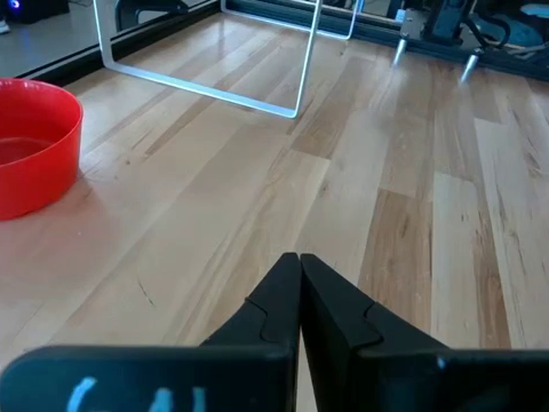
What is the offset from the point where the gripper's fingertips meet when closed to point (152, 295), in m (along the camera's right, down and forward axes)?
(-0.073, 0.027, 0.084)

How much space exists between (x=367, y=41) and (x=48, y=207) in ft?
1.73

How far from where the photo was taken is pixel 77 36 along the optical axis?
2506 mm

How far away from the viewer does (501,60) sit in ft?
1.79

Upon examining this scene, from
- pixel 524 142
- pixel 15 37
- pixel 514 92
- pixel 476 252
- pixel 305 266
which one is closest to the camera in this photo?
pixel 305 266

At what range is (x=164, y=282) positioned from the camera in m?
0.20

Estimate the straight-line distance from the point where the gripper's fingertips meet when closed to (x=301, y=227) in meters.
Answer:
0.14

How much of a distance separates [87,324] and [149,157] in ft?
0.47

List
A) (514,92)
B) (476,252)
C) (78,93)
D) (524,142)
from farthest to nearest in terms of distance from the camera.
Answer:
(514,92) > (524,142) > (78,93) > (476,252)

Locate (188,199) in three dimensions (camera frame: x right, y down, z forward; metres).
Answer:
(-0.059, -0.004, 0.254)

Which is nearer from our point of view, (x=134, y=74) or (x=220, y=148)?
(x=220, y=148)

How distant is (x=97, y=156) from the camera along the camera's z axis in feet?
0.91

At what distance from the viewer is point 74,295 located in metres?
0.19

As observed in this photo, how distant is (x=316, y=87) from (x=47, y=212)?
0.31 meters

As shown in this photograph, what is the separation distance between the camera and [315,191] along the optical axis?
0.28 metres

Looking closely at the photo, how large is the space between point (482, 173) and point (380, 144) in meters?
0.09

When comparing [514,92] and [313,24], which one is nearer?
[313,24]

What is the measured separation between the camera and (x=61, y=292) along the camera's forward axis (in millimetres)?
188

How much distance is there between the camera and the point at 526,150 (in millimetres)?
373

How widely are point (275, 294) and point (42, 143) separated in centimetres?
26.7

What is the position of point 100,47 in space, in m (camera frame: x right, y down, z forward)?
(-0.185, -0.168, 0.391)

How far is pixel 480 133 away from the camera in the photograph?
38.9cm

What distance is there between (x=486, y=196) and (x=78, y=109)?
31.1cm

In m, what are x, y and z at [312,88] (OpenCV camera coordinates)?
(0.043, -0.132, 0.421)

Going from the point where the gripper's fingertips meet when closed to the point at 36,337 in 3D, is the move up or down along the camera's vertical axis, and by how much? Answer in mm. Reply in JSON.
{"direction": "down", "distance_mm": 40}

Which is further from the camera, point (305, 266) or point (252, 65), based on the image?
point (252, 65)

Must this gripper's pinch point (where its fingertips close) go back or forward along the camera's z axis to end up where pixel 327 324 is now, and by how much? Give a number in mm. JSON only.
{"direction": "back", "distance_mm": 36}
